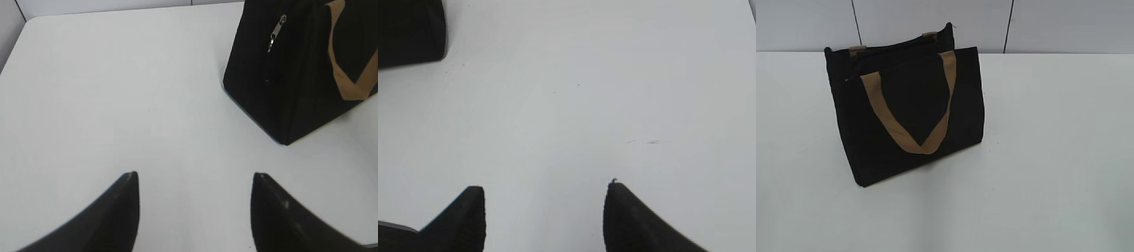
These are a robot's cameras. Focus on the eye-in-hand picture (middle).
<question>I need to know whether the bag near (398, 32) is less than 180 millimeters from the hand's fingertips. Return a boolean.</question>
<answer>false</answer>
